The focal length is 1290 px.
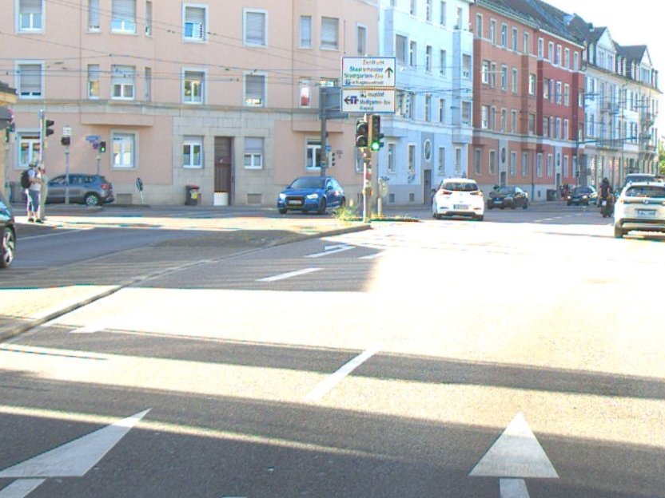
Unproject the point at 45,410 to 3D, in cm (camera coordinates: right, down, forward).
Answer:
(-187, 100, 871)

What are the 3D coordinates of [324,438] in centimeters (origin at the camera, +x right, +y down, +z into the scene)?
(-4, 106, 765)

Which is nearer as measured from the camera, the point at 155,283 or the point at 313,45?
the point at 155,283

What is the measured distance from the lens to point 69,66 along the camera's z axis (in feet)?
224

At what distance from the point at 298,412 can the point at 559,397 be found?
186cm

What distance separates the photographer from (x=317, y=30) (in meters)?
74.3

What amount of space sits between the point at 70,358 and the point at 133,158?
59613mm

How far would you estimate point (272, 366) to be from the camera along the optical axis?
10.6 m

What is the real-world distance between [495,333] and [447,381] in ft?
9.56

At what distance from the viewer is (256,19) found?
73301 mm

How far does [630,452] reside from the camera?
718cm

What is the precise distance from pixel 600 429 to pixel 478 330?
509 centimetres

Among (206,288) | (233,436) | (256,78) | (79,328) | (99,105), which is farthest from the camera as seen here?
(256,78)

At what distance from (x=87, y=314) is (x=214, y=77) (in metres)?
58.4

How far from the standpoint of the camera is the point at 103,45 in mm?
67872

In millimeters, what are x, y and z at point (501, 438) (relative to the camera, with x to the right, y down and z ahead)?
(999, 1069, 7637)

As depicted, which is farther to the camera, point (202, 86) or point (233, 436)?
point (202, 86)

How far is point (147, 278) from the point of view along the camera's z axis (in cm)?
1885

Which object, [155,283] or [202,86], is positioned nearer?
[155,283]

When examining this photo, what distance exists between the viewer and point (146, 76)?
6916cm

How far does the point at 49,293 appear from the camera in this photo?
16.4 m

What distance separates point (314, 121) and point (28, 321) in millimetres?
61370

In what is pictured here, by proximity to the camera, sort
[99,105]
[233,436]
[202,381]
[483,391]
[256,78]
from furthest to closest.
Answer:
[256,78]
[99,105]
[202,381]
[483,391]
[233,436]
